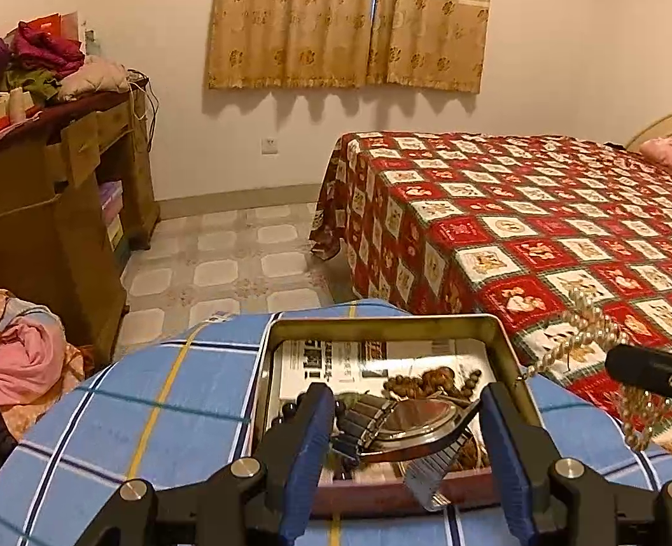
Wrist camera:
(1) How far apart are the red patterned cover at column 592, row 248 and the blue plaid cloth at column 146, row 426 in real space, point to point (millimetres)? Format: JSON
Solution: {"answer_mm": 673}
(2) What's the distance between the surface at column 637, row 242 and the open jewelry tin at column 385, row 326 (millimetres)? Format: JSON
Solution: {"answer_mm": 634}
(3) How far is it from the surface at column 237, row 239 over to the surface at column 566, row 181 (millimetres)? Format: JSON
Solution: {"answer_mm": 1459}
